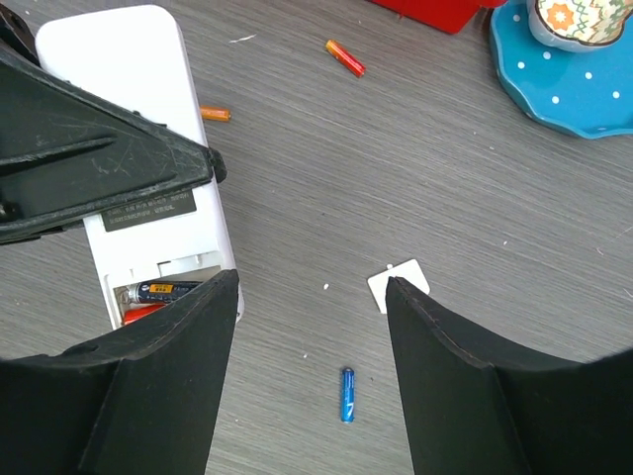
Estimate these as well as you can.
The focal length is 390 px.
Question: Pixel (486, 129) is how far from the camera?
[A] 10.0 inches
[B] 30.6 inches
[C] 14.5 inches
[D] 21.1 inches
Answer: C

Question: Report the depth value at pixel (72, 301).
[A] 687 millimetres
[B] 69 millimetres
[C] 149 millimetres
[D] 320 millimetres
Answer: D

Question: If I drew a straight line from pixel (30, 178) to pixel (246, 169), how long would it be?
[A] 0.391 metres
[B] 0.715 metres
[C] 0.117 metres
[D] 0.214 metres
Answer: D

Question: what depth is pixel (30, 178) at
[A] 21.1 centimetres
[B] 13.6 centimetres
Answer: B

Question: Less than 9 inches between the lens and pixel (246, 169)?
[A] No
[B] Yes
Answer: A

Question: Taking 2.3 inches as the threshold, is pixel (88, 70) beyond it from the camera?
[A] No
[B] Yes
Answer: B

